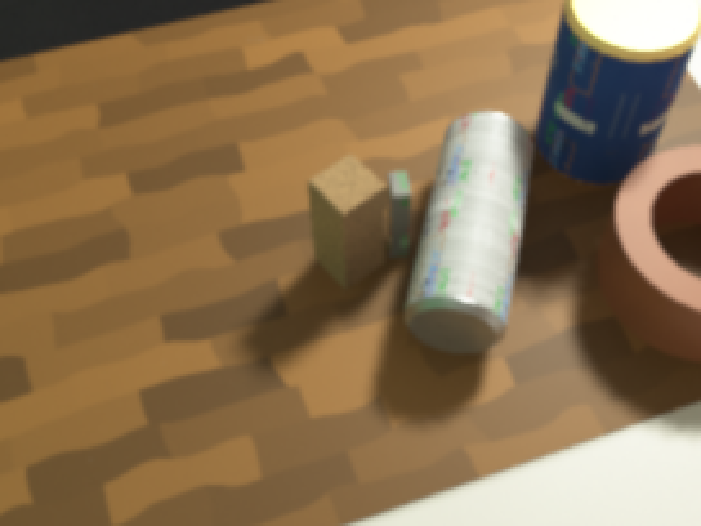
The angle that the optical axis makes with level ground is 57 deg.
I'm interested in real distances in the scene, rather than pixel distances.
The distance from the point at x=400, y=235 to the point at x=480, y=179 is 55 mm.
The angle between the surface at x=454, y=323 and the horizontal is 89 deg.
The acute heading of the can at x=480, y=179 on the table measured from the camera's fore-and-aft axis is 15 deg.
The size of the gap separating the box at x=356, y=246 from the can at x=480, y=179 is 19 mm.
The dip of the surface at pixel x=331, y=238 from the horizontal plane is 90 deg.
